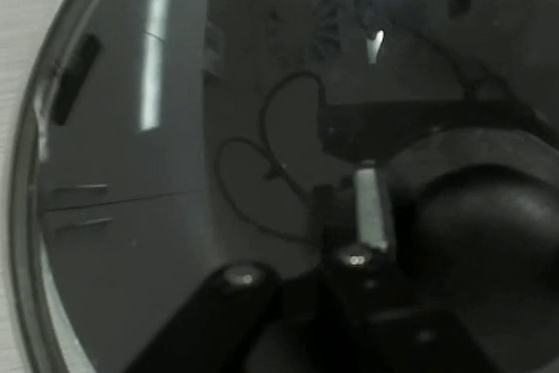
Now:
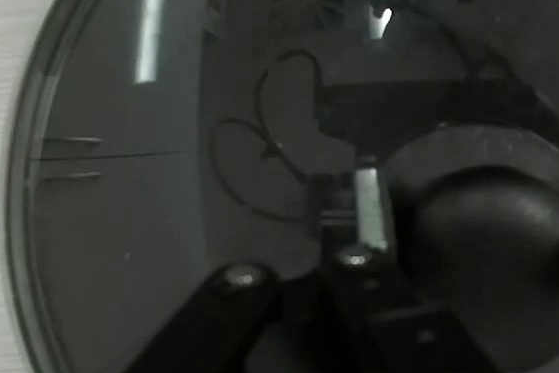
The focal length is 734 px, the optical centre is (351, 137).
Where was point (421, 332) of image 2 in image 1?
on the gripper
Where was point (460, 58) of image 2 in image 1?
moved
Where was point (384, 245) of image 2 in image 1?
on the gripper
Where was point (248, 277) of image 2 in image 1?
on the gripper
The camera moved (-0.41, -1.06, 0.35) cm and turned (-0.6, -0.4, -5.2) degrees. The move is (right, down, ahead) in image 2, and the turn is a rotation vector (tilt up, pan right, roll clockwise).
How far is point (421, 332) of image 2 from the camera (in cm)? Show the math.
Match in image 1: it moves with the camera, so can't triangulate
Depth by eye ~ 9.9 cm
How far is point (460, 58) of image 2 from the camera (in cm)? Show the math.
Match in image 1: it moved, so can't triangulate
Depth by eye ~ 19.2 cm
